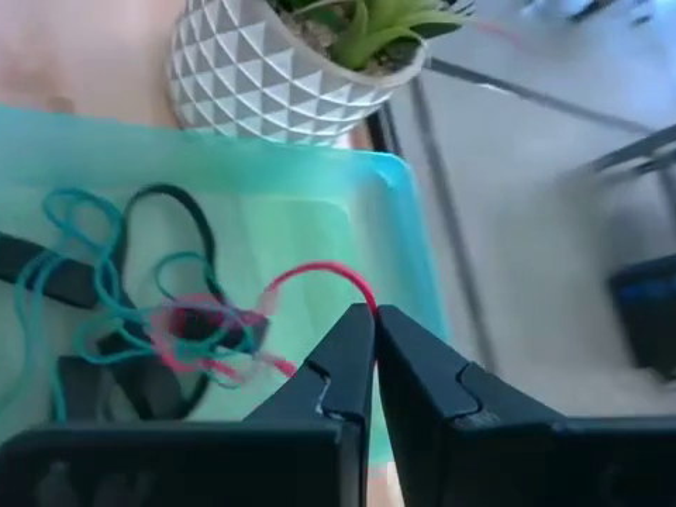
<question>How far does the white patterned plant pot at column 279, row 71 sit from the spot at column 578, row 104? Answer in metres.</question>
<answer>3.095 m or so.</answer>
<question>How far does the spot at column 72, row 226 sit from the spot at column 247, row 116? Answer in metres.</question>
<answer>0.113 m or so.</answer>
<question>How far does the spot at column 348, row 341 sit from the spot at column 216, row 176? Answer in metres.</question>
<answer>0.223 m or so.</answer>
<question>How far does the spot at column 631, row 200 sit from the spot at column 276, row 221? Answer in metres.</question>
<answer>3.121 m or so.</answer>
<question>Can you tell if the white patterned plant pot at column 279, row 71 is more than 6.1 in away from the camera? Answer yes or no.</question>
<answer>yes</answer>
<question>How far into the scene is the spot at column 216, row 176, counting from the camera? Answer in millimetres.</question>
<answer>283 mm or so.</answer>
